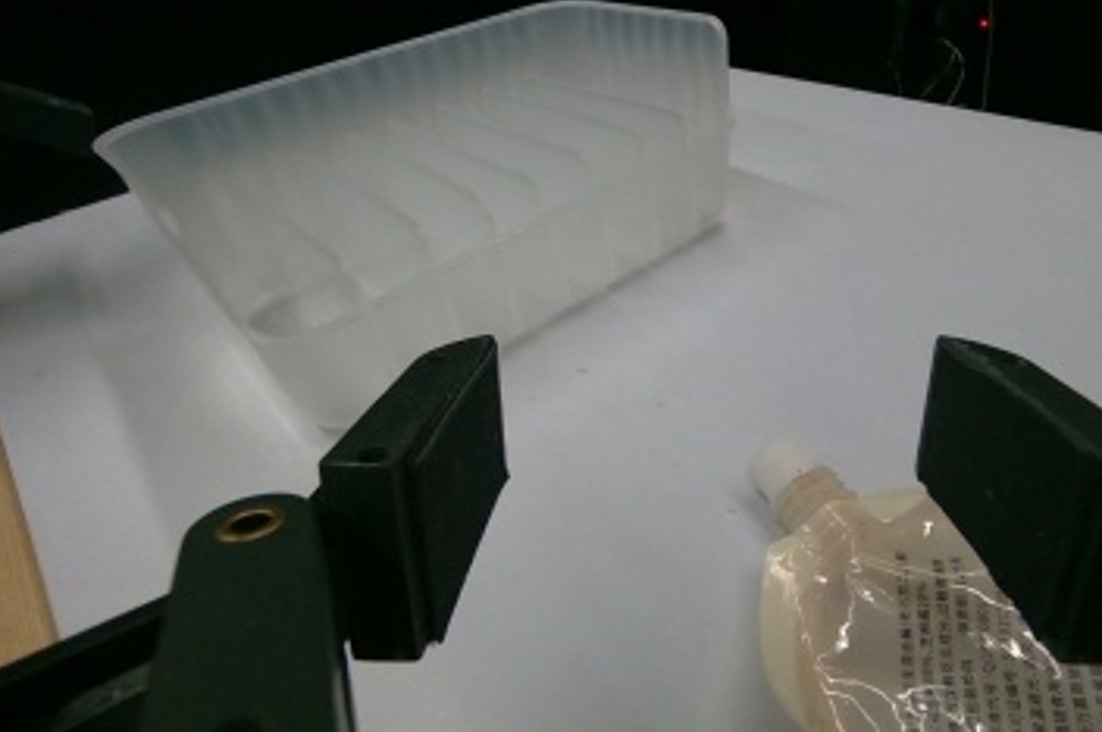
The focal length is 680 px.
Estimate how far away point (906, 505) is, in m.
0.185
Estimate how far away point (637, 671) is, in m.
0.169
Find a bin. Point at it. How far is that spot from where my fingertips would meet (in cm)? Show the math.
Where the fingertips would meet: at (707, 395), depth ≈ 11.2 cm
Bin: at (446, 248), depth ≈ 23.2 cm
Ahead = object depth - fingertip depth = 23.2 - 11.2 = 12.0 cm
Right of the fingertips ≈ -7.9 cm
Down from the fingertips ≈ -4.3 cm
Straight-line distance = √(ahead² + right² + down²) = √(12.0² + (-7.9)² + (-4.3)²) = 15.0 cm
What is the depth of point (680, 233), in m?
0.314
